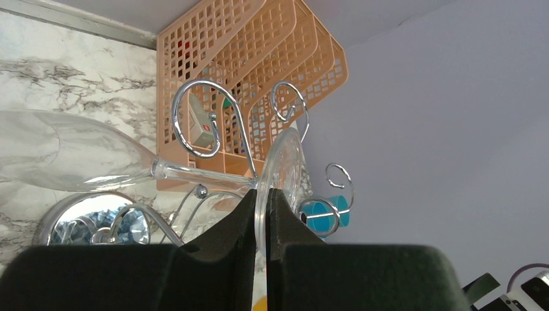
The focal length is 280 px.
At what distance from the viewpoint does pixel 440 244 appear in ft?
2.714

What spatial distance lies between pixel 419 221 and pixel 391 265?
94.2 cm

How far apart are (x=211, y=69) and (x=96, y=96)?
0.219m

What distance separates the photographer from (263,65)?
0.610 meters

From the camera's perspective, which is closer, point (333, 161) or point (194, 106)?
point (194, 106)

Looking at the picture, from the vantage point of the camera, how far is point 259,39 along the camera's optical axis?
51.4 cm

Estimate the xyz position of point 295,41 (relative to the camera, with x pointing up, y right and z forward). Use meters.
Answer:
(0.239, 0.037, 0.568)

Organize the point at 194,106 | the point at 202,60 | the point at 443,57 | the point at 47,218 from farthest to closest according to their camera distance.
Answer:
1. the point at 443,57
2. the point at 194,106
3. the point at 202,60
4. the point at 47,218

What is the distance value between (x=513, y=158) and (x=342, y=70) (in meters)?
0.499

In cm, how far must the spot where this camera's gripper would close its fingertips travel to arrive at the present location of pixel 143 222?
36.6

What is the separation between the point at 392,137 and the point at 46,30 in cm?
84.9

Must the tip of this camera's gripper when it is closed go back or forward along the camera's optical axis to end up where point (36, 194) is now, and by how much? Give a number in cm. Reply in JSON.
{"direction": "forward", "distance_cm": 20.5}

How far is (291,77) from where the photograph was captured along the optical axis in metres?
0.660

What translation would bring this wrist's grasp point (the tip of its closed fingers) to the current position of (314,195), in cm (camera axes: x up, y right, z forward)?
(-11.7, 14.5, 87.7)

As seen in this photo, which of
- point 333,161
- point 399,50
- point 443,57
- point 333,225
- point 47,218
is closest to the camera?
point 47,218

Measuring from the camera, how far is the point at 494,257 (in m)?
0.752

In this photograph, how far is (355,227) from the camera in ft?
3.170

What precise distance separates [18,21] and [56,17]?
0.053 metres

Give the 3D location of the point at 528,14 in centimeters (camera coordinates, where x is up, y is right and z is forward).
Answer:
(34.9, 60.9, 67.4)

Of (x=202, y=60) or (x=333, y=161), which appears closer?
(x=202, y=60)

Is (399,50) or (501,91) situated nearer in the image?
(501,91)

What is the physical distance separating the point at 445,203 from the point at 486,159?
162mm

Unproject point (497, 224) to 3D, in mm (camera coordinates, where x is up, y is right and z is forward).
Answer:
(-176, 591, 743)

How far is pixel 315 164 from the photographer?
40.25 inches

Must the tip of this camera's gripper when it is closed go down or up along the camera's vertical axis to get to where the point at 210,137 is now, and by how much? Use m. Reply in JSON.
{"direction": "up", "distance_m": 0.057}

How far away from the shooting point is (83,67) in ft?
1.429

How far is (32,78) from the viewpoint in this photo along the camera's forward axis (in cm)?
37.7
